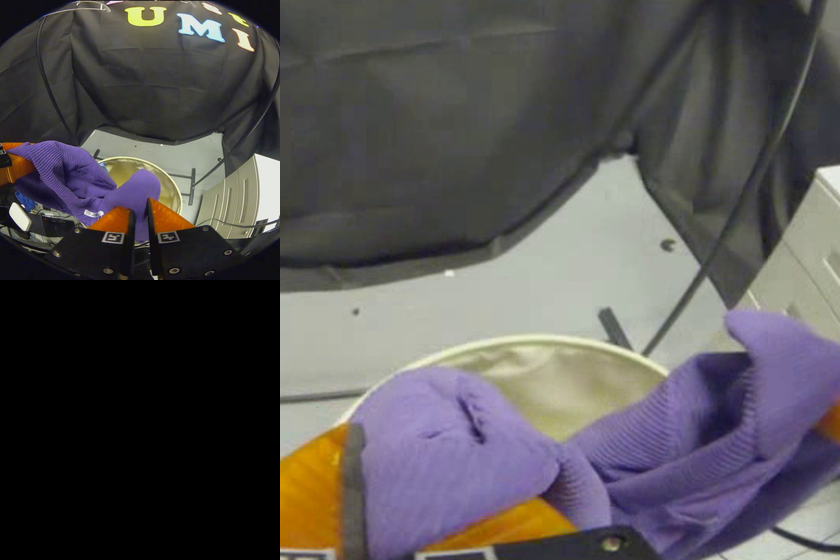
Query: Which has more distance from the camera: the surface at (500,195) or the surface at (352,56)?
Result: The surface at (500,195).
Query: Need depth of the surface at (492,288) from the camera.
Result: 1.247 m.
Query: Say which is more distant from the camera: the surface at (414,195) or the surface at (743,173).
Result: The surface at (743,173).
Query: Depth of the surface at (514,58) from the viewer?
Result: 0.890 m.
